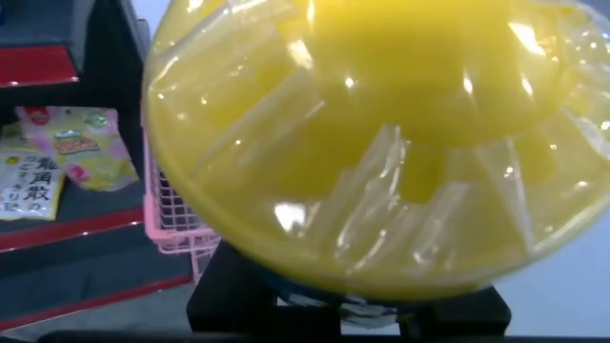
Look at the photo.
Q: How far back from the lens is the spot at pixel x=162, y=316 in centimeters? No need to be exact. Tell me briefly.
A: Approximately 105 cm.
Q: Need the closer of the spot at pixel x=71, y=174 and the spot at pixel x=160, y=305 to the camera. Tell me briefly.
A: It's the spot at pixel x=71, y=174.
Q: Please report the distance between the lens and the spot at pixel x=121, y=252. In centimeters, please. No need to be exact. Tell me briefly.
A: Roughly 102 cm from the viewpoint.
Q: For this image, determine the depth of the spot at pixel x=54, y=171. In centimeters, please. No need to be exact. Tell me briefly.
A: About 70 cm from the camera.
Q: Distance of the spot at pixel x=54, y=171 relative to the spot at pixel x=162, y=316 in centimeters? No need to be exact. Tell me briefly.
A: About 60 cm apart.
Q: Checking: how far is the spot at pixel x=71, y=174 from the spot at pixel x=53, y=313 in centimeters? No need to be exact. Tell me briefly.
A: Estimated: 55 cm.
